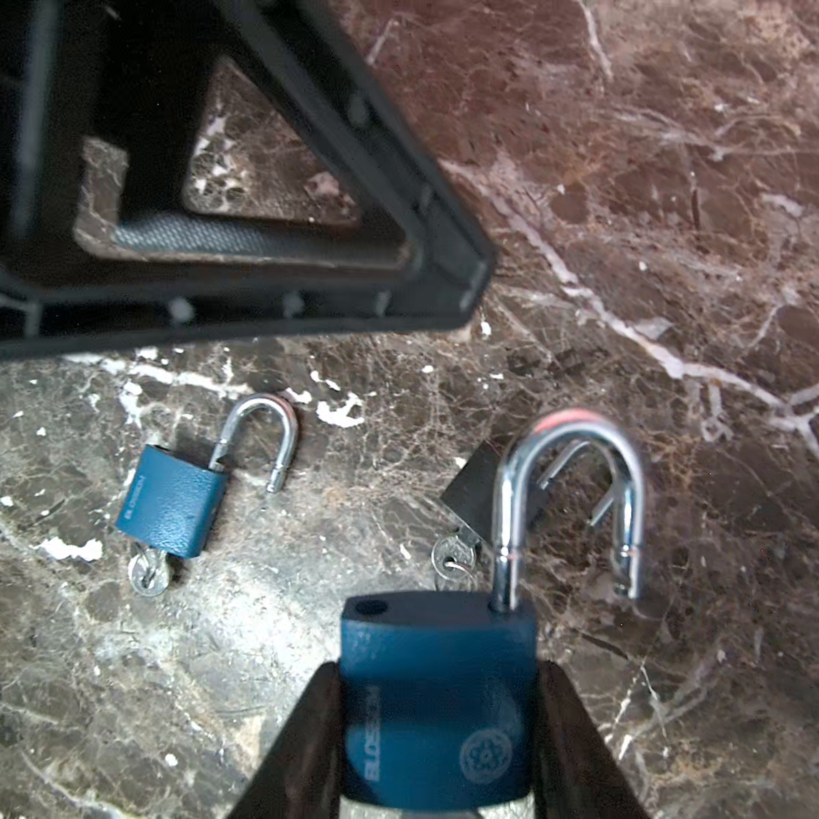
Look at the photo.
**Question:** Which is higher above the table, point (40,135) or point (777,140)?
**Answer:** Point (40,135).

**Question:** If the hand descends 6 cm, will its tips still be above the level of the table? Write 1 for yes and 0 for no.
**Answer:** 1.

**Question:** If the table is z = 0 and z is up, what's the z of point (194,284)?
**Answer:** 13.4 cm.

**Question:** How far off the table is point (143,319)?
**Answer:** 13.5 cm.

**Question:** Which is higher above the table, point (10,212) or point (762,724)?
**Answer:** Point (10,212).

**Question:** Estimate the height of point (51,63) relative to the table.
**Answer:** 15.0 cm.

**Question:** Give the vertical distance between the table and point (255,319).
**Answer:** 12.7 cm.

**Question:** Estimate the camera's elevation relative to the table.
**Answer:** 18.6 cm.

